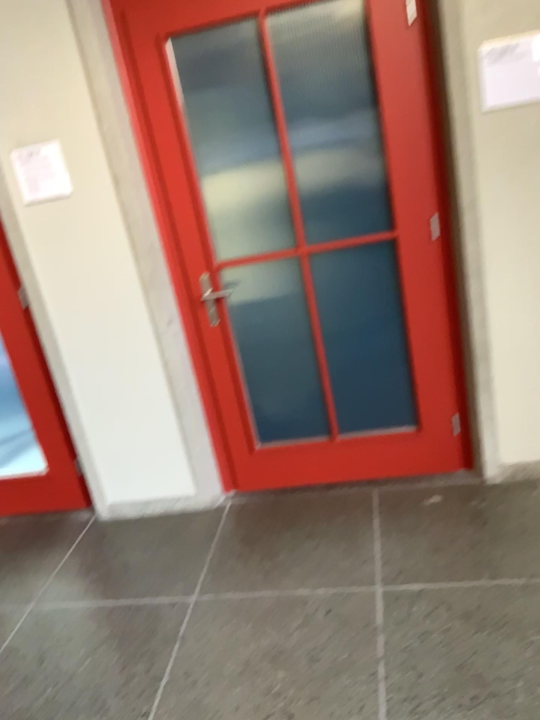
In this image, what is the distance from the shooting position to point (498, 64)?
2109 millimetres

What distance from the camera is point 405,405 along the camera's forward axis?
2.66 m

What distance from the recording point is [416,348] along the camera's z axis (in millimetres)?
2549

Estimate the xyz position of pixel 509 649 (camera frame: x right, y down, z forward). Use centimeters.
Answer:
(71, 87, 180)

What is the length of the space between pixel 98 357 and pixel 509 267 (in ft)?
5.78

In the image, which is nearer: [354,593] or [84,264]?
[354,593]

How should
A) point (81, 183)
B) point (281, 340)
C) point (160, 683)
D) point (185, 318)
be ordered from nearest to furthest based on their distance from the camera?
1. point (160, 683)
2. point (81, 183)
3. point (185, 318)
4. point (281, 340)

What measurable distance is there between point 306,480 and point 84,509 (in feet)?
3.78

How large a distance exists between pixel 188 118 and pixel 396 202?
1563 millimetres

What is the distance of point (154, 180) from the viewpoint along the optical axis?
2.49 metres

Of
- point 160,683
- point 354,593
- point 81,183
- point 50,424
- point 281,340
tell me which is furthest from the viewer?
point 281,340

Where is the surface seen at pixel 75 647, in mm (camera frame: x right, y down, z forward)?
(-691, 1024, 2146)

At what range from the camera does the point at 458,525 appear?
2.37 metres

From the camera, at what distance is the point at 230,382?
9.04 ft

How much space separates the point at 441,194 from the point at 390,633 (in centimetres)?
160

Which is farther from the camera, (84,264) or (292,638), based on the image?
(84,264)

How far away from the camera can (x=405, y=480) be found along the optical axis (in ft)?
9.02

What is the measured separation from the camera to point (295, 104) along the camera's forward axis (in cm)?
233

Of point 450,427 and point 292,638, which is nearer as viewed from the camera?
point 292,638

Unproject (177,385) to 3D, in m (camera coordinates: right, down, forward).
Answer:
(-0.42, 0.12, 2.69)

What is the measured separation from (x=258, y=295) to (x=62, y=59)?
5.39 feet

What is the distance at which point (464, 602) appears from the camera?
1.99 meters

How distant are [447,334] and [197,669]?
5.19 ft
